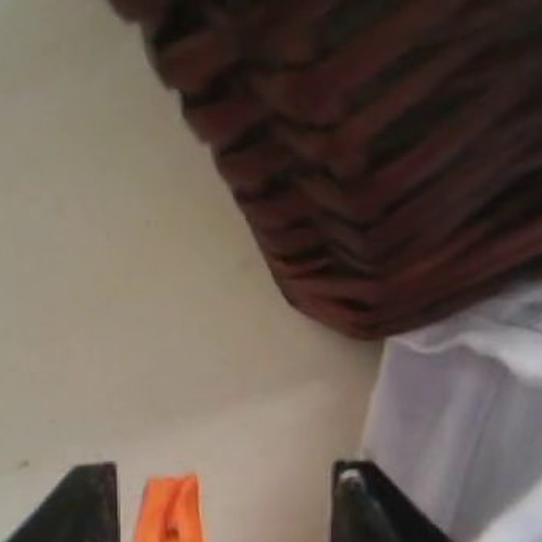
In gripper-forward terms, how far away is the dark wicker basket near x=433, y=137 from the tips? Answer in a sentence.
Moving straight along its axis, the tool tip reaches the level of the dark wicker basket near x=433, y=137 after 1.8 centimeters.
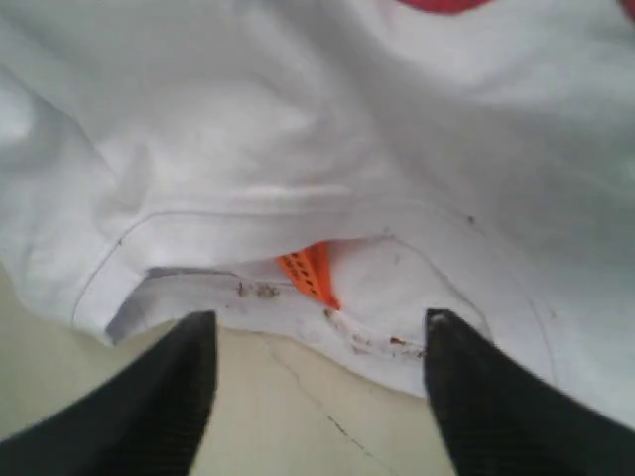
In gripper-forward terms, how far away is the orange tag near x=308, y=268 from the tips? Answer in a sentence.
Moving straight along its axis, the tool tip reaches the level of the orange tag near x=308, y=268 after 4.6 centimeters.
